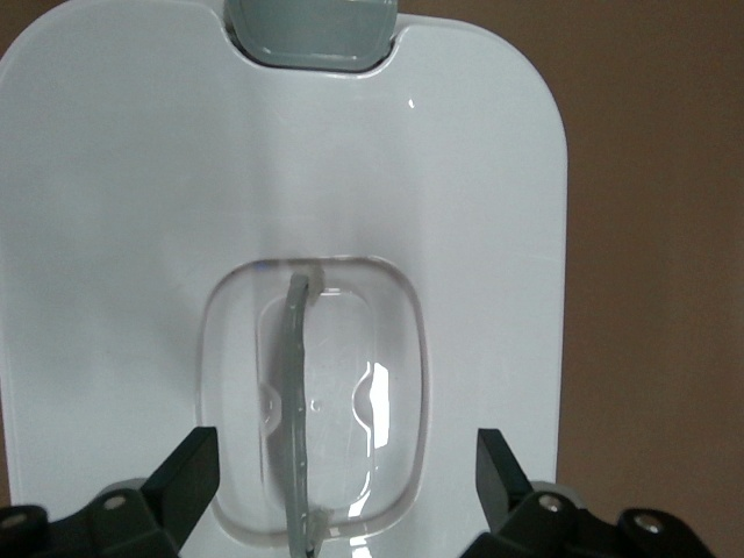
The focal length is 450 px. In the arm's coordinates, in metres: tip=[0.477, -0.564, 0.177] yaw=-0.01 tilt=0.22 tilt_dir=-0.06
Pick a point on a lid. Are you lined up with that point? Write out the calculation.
Lid: pixel (151, 210)
Spot straight below the gripper: (333, 414)
Offset right in the picture ≈ -0.068 m
Offset up in the picture ≈ 0.091 m
Picture right, in the arm's axes = (cos(yaw), sin(yaw)) = (cos(-0.01), sin(-0.01)) = (1.000, -0.010)
Picture up, in the arm's axes = (-sin(yaw), cos(yaw)) = (0.010, 1.000)
Move = offset right × picture right + offset up × picture up = -0.068 × (1.000, -0.010) + 0.091 × (0.010, 1.000) = (-0.067, 0.092) m
New position = tip + move = (0.477, -0.564) + (-0.067, 0.092) = (0.410, -0.472) m
Distance to move = √((-0.067)² + 0.092²) = 0.114 m
Lined up (within 0.02 m)? 0.114 ≥ 0.02, so no
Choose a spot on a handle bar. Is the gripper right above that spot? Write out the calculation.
Handle bar: pixel (291, 394)
Spot straight below the gripper: (333, 414)
Offset right in the picture ≈ -0.018 m
Offset up in the picture ≈ 0.012 m
Picture right, in the arm's axes = (cos(yaw), sin(yaw)) = (cos(-0.01), sin(-0.01)) = (1.000, -0.010)
Picture up, in the arm's axes = (-sin(yaw), cos(yaw)) = (0.010, 1.000)
Move = offset right × picture right + offset up × picture up = -0.018 × (1.000, -0.010) + 0.012 × (0.010, 1.000) = (-0.018, 0.012) m
New position = tip + move = (0.477, -0.564) + (-0.018, 0.012) = (0.459, -0.552) m
Distance to move = √((-0.018)² + 0.012²) = 0.022 m
Lined up (within 0.02 m)? 0.022 ≥ 0.02, so no
